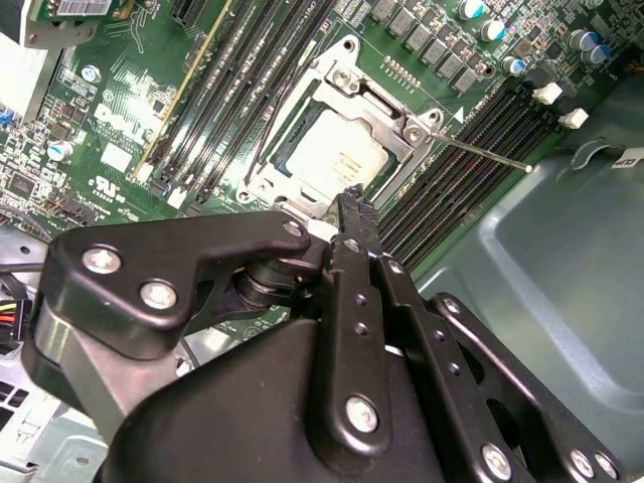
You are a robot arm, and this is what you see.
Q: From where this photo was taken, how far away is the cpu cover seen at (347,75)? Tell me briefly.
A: I'd say 0.188 metres.
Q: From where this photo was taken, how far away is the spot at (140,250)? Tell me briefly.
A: I'd say 0.079 metres.
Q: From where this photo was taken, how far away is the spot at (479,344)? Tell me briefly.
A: I'd say 0.109 metres.
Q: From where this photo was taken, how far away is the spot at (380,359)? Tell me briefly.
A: I'd say 0.080 metres.
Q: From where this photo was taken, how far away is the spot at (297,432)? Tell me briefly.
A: I'd say 0.065 metres.
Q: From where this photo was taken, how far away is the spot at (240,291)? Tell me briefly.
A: I'd say 0.111 metres.
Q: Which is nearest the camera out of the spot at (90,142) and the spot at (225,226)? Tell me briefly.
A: Looks like the spot at (225,226).
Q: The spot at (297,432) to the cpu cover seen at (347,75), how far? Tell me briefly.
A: They're about 0.165 metres apart.
